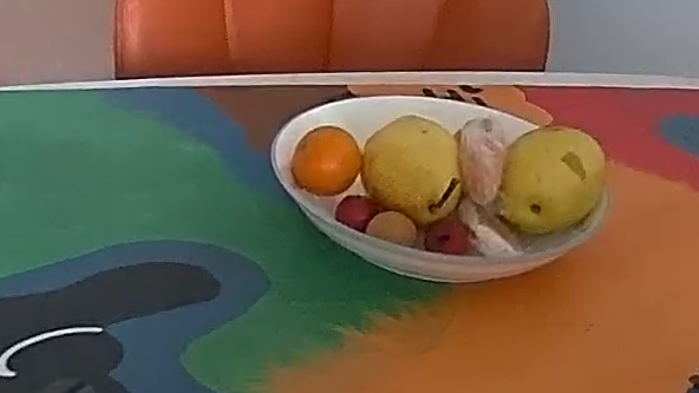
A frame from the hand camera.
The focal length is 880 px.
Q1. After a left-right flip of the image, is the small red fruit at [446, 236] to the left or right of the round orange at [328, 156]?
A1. left

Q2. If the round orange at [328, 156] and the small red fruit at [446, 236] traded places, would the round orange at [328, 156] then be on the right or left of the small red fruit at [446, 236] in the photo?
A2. right

